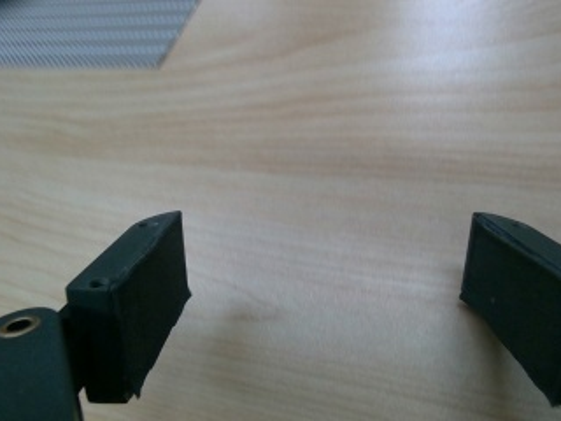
Q1. how far away is point (221, 118) from the camera in this shot
A1. That's 15.9 centimetres.

Q2. Please report the distance between the lens and point (526, 186).
A2. Approximately 11.7 centimetres.

Q3. From the camera's point of view, is point (125, 79) or point (335, 360) farther away?
A3. Farther: point (125, 79)

Q4. What's the z-distance of point (367, 295) from the camera?
A4. That's 10.9 centimetres.

Q5. Please give distance of point (367, 295) from point (344, 227).
A5. 2.4 centimetres or so.

